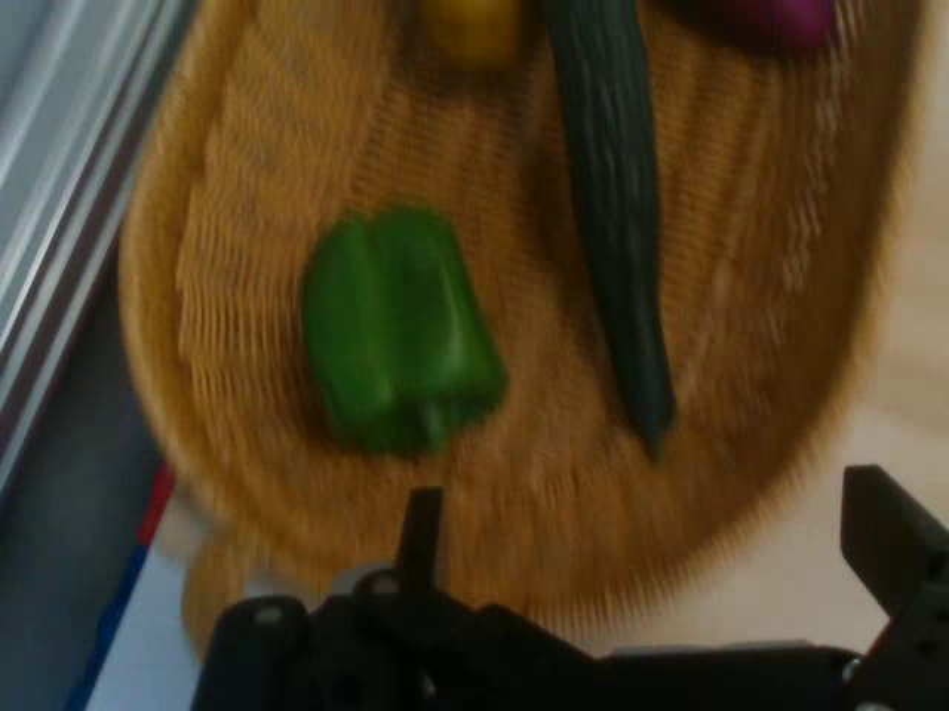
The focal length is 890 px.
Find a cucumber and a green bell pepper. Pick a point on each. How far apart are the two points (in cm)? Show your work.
Cucumber: pixel (613, 208), depth: about 32.7 cm
Green bell pepper: pixel (396, 347), depth: about 31.8 cm
Gap in the image plane: about 9.3 cm
Depth gap = 32.7 - 31.8 = 0.9 cm
Straight-line distance = sqrt(gap in the image plane^2 + depth gap^2) = sqrt(9.3^2 + 0.9^2) = 9.3 cm
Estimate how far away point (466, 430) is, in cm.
35.4
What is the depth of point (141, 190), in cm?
33.3
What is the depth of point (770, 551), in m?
0.33
